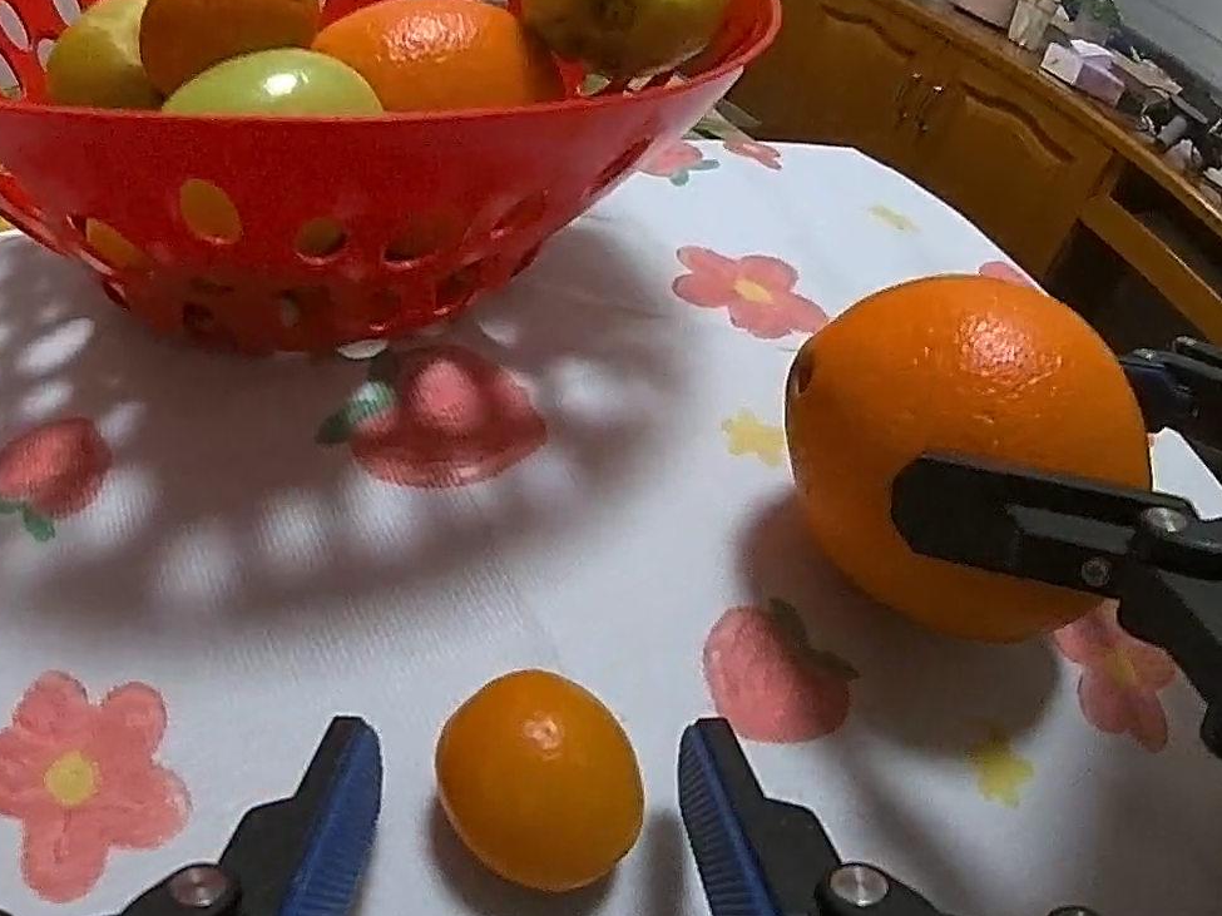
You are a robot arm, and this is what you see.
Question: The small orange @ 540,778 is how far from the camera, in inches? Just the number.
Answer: 4

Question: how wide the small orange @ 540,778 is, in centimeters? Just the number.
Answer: 3

